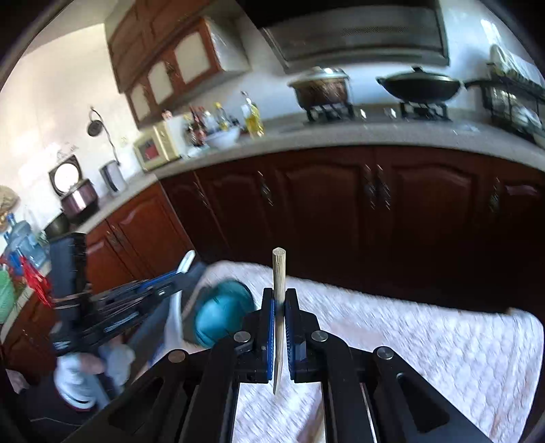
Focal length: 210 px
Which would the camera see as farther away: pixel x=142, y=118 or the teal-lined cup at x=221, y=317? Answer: Pixel x=142, y=118 is further.
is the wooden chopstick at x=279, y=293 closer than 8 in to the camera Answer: Yes.
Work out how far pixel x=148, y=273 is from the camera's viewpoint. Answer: About 114.8 cm from the camera.
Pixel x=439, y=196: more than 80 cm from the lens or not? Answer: No.
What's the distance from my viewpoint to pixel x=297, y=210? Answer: Approximately 80.4 cm.
